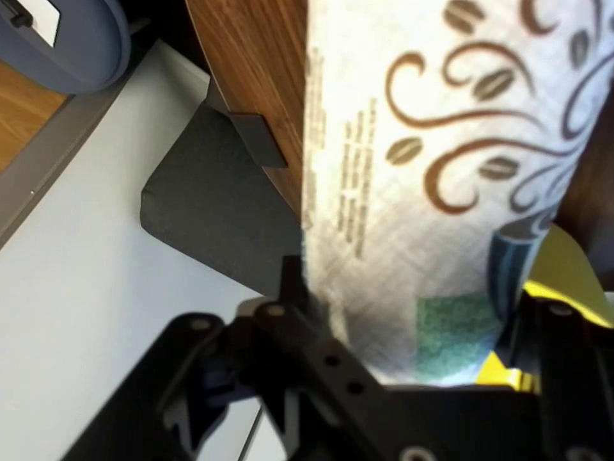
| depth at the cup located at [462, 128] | 9.7 cm |
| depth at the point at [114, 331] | 145.3 cm |
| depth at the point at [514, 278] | 12.2 cm |
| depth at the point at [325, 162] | 11.5 cm |
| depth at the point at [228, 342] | 11.7 cm |
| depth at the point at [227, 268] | 152.5 cm |
